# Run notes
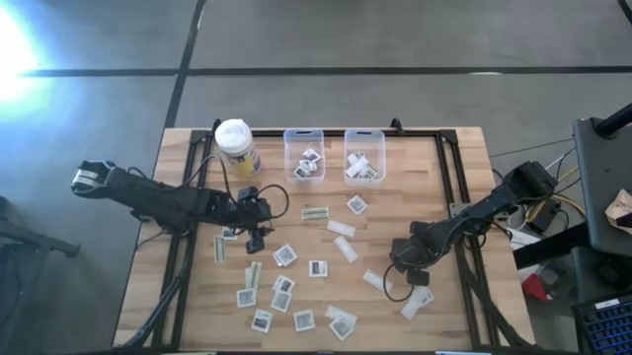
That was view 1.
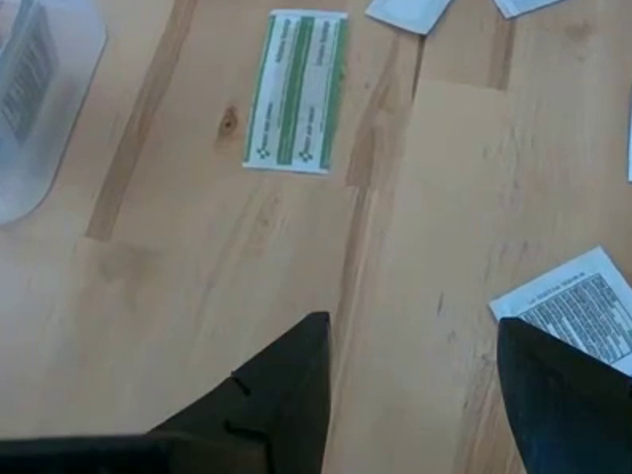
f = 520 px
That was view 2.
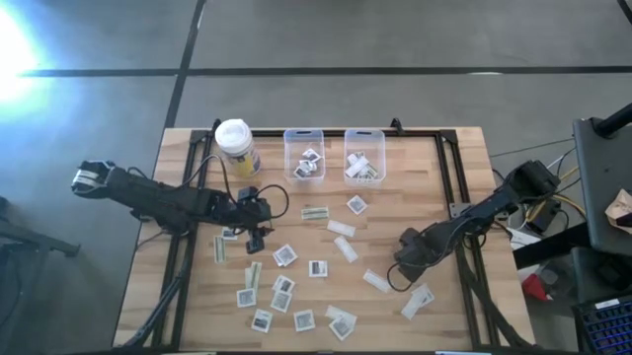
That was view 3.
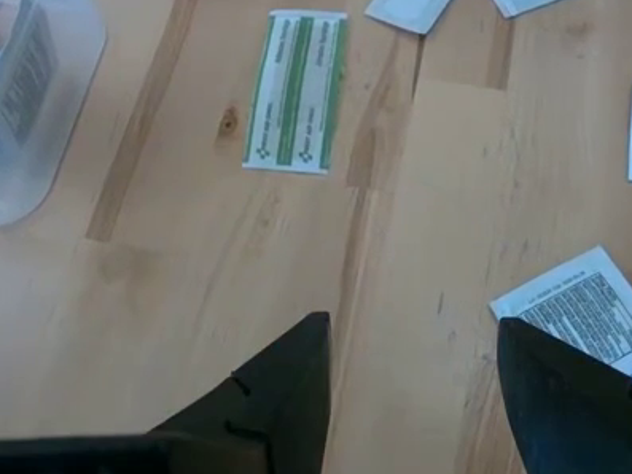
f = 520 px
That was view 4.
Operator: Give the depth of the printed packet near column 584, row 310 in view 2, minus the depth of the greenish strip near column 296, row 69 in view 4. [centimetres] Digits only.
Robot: -3.9
